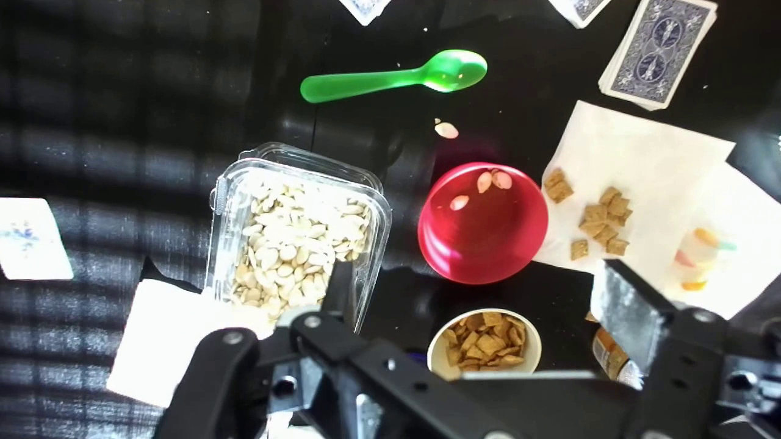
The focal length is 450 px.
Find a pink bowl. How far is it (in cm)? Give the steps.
Position in the image: (478, 239)
Edges: (463, 283), (502, 165)
Size in pixels = √((502 - 463)² + (283 - 165)²) = 124 px
Physical size ≈ 12.0 cm
Distance = focal length × physical size / size in pixels = 450 × 12.0 / 124 = 43.5 cm
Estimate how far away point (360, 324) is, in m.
0.501
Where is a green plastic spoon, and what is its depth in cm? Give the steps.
Position in the image: (454, 71)
Edges: (303, 97), (486, 63)
Size in pixels = √((486 - 303)² + (97 - 63)²) = 186 px
Physical size ≈ 16.2 cm
Distance = focal length × physical size / size in pixels = 450 × 16.2 / 186 = 39.2 cm
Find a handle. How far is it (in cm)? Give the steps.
Position in the image: (326, 87)
Edges: (301, 90), (420, 79)
Size in pixels = √((420 - 301)² + (90 - 79)²) = 120 px
Physical size ≈ 10.4 cm
Distance = focal length × physical size / size in pixels = 450 × 10.4 / 120 = 39.0 cm
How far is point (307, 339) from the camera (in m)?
0.107
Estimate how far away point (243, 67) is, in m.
0.383
